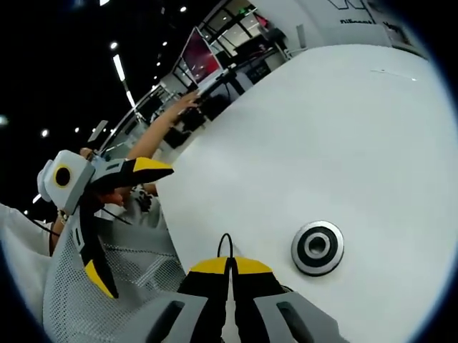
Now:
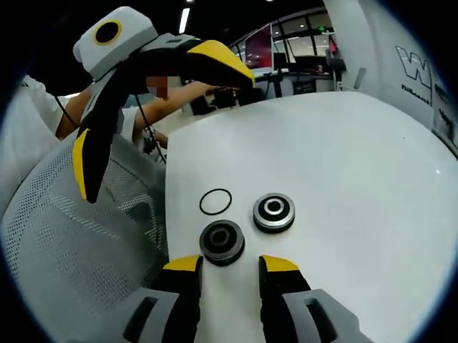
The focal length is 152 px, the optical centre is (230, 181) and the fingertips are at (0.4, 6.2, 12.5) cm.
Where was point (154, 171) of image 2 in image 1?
[157, 237]
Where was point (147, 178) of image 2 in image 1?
[153, 246]
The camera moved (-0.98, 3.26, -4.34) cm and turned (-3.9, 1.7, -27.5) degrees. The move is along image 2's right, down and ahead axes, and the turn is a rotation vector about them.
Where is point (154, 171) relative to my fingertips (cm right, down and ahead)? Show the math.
Same point in image 1: (157, 237)
Lens distortion: too large to triangulate
Depth: about 27.7 cm
Right of the camera: about -15.3 cm
Down from the camera: about -2.0 cm
From the fingertips = (right, down, depth) - fingertips = (-15.3, -2.0, 27.7) - (0.4, 6.2, 12.5) = (-15.7, -8.2, 15.2) cm
If I closed now, would that point be between the fingertips? no
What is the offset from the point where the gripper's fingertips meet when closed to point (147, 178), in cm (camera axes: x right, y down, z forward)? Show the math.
Same point in image 1: (153, 246)
Lens distortion: too large to triangulate
Depth: about 24.8 cm
Right of the camera: about -15.2 cm
Down from the camera: about -0.7 cm
From the fingertips = (right, down, depth) - fingertips = (-15.2, -0.7, 24.8) - (0.4, 6.2, 12.5) = (-15.6, -6.9, 12.3) cm
If I closed now, would that point be between the fingertips? no
